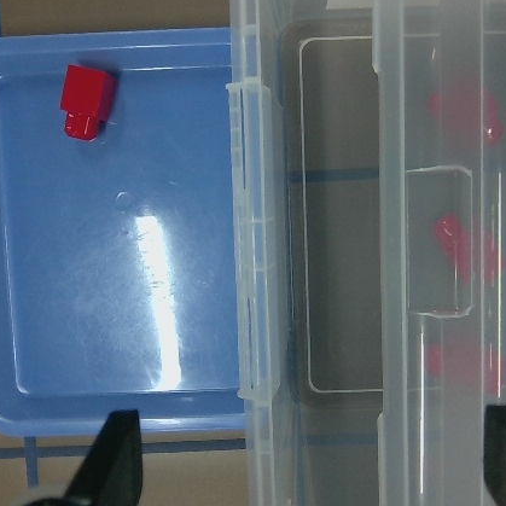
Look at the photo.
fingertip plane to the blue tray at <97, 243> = 13 inches.
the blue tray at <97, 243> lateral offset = Left: 6 inches.
